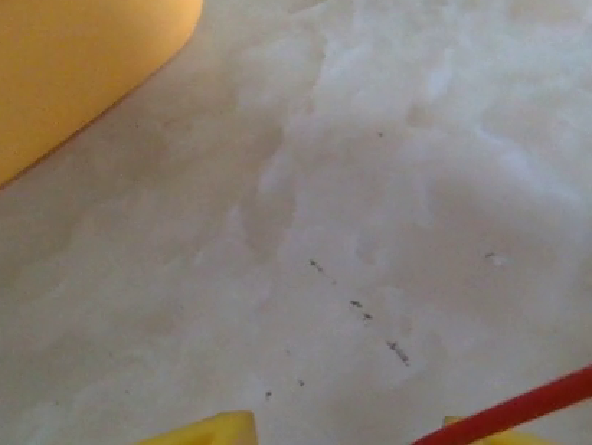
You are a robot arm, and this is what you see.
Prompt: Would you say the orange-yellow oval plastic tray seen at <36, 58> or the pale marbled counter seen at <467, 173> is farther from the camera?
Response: pale marbled counter

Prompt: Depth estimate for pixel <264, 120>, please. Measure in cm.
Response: 18.6

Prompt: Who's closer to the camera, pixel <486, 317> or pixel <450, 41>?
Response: pixel <486, 317>

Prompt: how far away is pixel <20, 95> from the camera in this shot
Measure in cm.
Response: 15.0

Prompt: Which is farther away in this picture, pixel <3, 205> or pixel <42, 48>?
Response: pixel <3, 205>

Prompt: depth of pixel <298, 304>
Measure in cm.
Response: 14.8

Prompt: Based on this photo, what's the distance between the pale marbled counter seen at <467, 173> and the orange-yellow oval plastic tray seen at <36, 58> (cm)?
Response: 12.2

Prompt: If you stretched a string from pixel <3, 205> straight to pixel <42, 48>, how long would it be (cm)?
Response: 4.9

